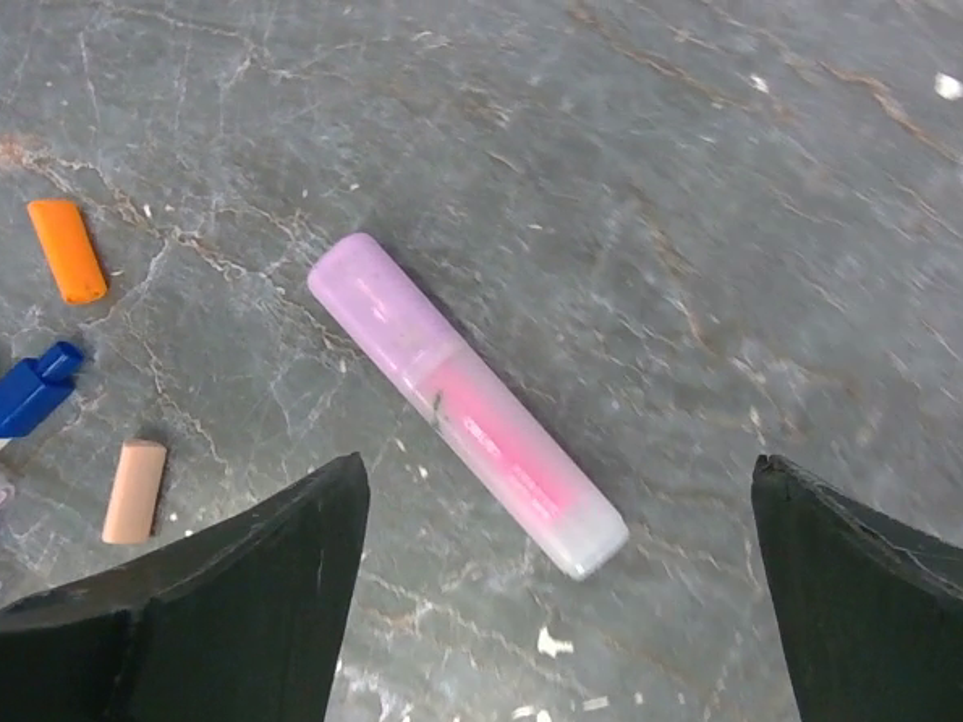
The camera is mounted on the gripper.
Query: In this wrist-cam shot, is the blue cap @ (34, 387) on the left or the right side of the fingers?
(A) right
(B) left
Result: B
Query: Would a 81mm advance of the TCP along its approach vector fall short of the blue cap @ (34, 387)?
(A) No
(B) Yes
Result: A
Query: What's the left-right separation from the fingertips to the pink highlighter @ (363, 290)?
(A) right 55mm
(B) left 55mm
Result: B
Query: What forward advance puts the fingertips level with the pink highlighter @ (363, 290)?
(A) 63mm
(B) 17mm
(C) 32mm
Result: A
